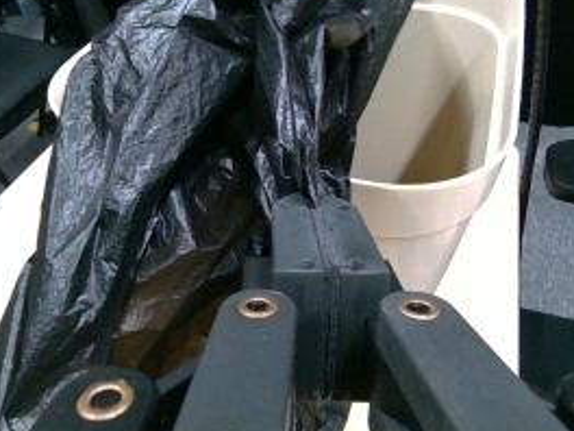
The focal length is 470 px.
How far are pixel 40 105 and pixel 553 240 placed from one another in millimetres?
1390

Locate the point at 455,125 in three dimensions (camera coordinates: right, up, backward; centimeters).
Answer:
(9.4, 5.1, -26.7)

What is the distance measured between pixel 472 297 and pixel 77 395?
43.8 centimetres

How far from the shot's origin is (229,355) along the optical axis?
6.2 centimetres

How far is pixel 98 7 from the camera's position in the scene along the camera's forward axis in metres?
1.560

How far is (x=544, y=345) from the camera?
0.490 metres

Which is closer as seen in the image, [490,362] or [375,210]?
[490,362]

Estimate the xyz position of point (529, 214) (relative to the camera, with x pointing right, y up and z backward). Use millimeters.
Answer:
(662, 3, -1311)

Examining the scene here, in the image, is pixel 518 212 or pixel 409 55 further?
pixel 518 212

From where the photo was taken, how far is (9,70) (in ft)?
3.961

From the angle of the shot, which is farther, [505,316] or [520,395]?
[505,316]

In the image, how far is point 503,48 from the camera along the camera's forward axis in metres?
0.213

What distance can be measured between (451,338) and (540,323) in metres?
0.518

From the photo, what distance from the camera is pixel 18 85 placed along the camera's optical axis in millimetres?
1161

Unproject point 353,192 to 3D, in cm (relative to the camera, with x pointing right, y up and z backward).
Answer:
(1.9, 0.7, -13.9)

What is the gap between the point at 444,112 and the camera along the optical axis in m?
0.271

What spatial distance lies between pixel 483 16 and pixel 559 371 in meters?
0.381

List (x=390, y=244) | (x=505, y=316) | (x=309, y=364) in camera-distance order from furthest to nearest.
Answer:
(x=505, y=316)
(x=390, y=244)
(x=309, y=364)

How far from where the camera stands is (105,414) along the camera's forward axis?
0.055m

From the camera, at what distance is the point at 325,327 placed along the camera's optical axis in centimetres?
8.4

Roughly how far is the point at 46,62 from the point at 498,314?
125.8 cm

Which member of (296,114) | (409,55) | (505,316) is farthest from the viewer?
(505,316)

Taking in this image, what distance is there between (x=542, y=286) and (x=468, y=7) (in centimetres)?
108.8
